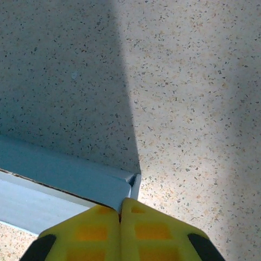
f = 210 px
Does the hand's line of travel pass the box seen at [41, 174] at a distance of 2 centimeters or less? no
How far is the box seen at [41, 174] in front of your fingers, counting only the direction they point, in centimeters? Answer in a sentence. The forward distance from the fingertips along the gripper's axis to the box seen at [41, 174] is 1.4 centimeters.
